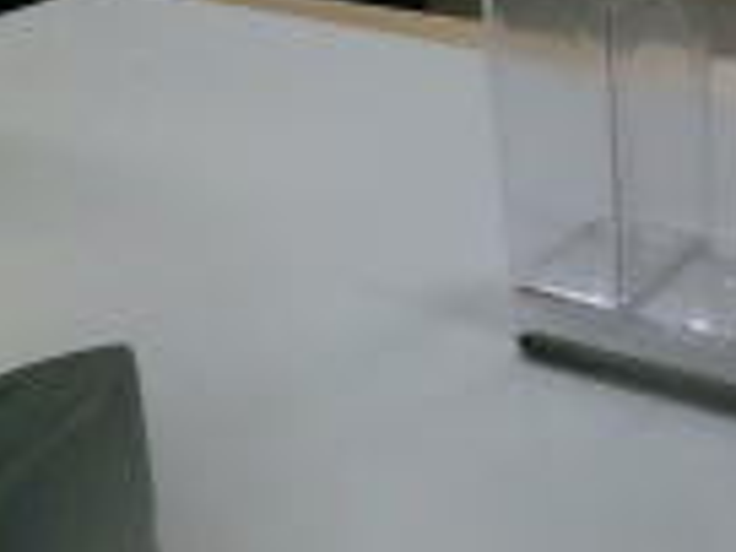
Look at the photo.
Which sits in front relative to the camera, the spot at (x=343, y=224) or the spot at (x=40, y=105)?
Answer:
the spot at (x=343, y=224)
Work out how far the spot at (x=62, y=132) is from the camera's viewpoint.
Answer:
about 54.7 centimeters
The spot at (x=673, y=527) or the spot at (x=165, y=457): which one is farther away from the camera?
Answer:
the spot at (x=165, y=457)
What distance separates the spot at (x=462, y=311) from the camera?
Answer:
about 36.1 centimeters
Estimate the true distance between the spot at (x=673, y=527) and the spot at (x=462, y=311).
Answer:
about 11.8 centimeters
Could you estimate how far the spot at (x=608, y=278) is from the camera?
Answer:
about 34.2 centimeters
